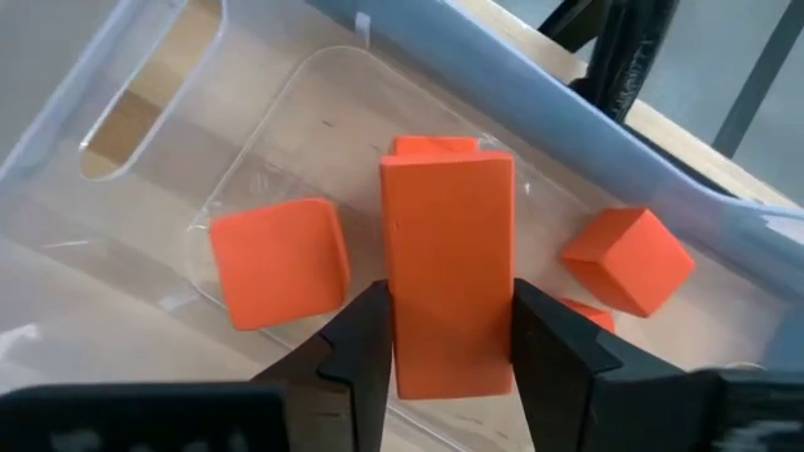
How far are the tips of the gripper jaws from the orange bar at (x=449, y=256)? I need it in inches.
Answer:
0.8
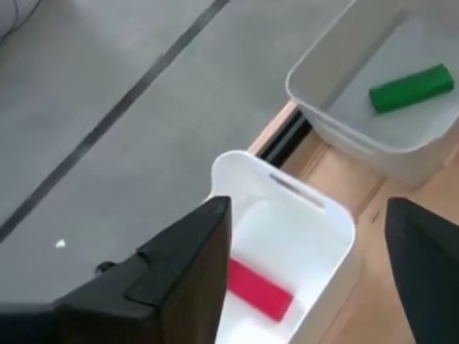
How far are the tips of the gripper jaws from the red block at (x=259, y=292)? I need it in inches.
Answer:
11.3
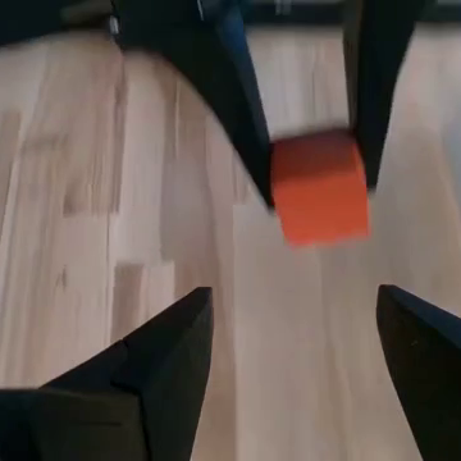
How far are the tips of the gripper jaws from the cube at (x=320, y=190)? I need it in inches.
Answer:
2.0
